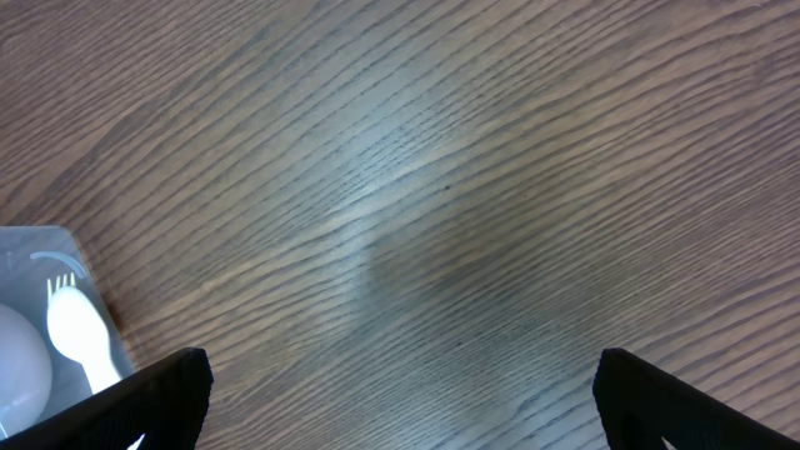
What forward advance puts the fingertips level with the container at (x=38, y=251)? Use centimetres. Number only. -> 16.3
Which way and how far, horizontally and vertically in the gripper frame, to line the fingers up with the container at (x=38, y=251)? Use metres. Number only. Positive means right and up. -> [-0.241, -0.058]
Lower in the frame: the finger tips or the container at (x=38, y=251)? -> the finger tips
